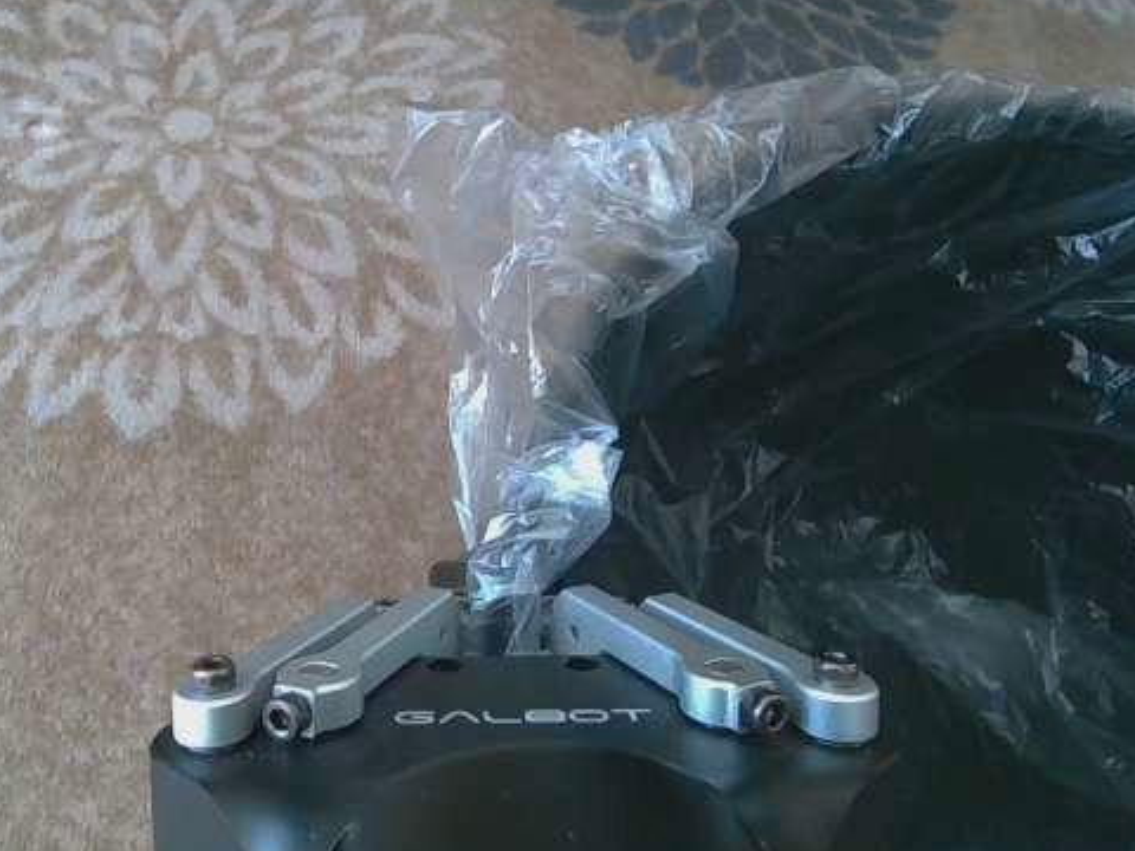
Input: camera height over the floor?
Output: Approximately 44.9 centimetres
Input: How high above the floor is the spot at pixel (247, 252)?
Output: Approximately 0.0 centimetres
